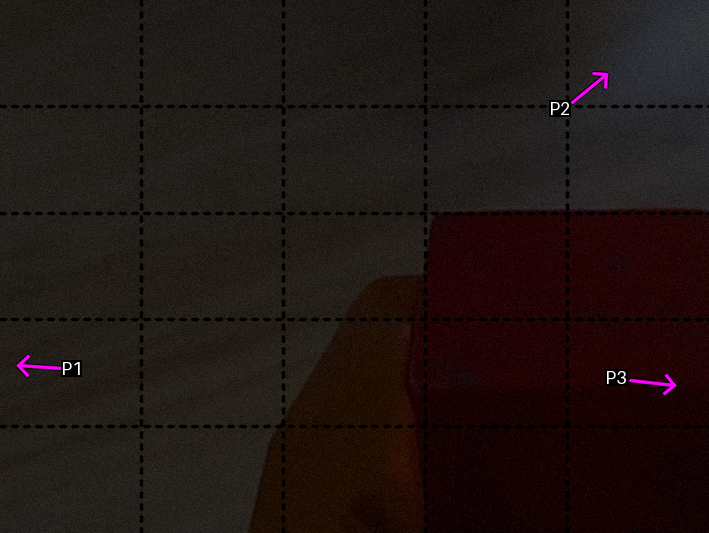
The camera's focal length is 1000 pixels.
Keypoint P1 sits 275 millimetres from the camera.
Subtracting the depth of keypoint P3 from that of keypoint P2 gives 111 millimetres.
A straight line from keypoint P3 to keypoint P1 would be 209 millimetres long.
